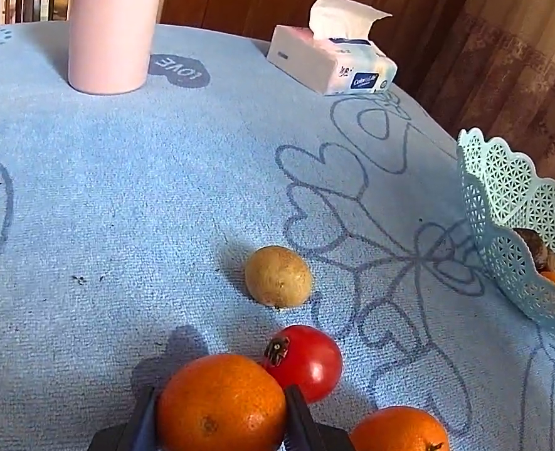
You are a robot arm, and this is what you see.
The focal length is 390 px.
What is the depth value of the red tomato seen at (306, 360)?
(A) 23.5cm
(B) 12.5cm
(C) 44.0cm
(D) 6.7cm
B
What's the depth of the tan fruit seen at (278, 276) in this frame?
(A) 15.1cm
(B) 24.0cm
A
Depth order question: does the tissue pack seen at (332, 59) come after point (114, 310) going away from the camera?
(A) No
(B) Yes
B
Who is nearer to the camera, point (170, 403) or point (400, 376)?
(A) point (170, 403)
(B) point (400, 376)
A
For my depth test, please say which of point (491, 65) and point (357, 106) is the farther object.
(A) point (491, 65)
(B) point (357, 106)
A
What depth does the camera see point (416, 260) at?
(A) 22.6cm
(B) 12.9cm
A
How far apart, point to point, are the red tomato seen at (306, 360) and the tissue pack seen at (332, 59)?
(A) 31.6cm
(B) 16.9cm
A
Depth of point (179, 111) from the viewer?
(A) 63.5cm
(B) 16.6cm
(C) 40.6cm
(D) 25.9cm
D
